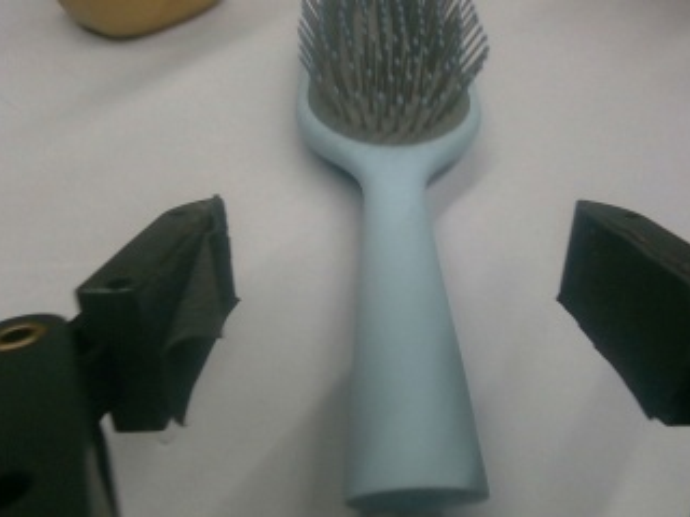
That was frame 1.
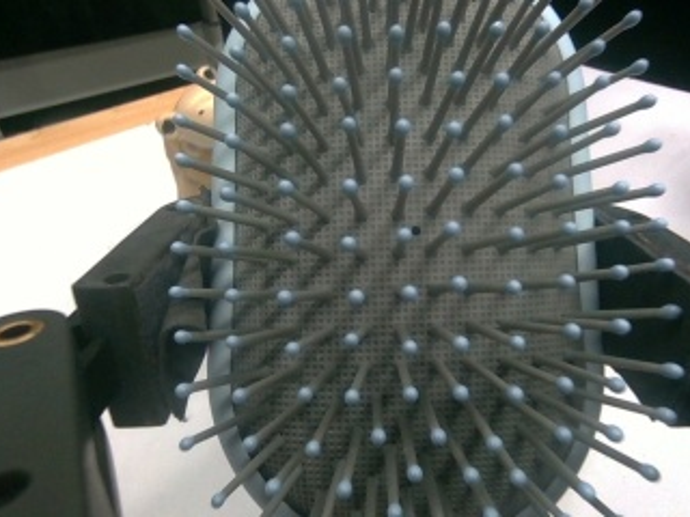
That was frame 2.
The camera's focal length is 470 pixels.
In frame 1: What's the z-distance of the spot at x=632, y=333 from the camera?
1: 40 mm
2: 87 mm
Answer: 2: 87 mm
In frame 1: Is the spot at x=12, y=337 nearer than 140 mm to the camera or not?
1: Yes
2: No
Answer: 1: Yes
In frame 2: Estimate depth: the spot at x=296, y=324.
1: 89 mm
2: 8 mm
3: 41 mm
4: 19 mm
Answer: 1: 89 mm
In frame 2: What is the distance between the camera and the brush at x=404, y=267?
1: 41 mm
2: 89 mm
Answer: 2: 89 mm
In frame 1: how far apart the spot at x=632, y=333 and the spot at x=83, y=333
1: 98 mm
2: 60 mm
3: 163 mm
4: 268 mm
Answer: 1: 98 mm
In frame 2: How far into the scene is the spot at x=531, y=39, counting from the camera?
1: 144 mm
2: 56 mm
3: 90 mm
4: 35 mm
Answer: 3: 90 mm
